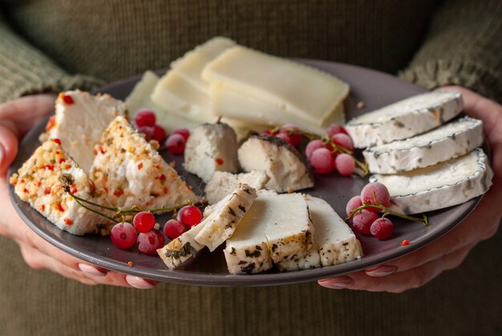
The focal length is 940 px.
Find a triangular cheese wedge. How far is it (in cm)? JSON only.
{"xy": [135, 171], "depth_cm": 55.7}
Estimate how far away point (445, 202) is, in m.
0.538
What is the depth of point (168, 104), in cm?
67.6
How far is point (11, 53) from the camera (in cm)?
73.0
